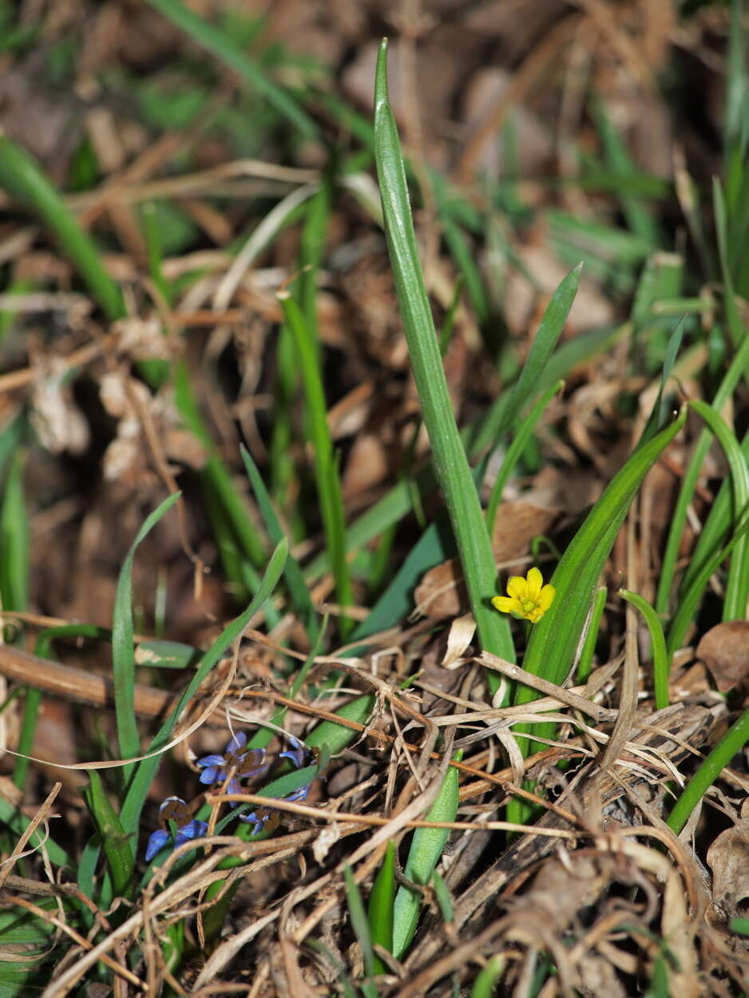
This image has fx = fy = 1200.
Query: So how far away from us is the yellow star of bethlehem flower at (526, 597) in this picture?
Result: It's 303 millimeters away.
Query: So how far away from us is the blue flower cluster at (219, 774) in this picture?
Result: It's 323 millimeters away.
Query: So how far away from us is the fallen brown leaf at (505, 548) in this picture?
Result: It's 368 millimeters away.
Query: So how far away from us is the dry straw stem at (377, 817) in this picture?
Result: It's 302 millimeters away.
Query: So how far away from us is the upright green leaf at (434, 370) in this picture?
Result: It's 301 millimeters away.
Query: So how far away from us is the blue flower at (233, 763) in this picture?
Result: It's 320 millimeters away.
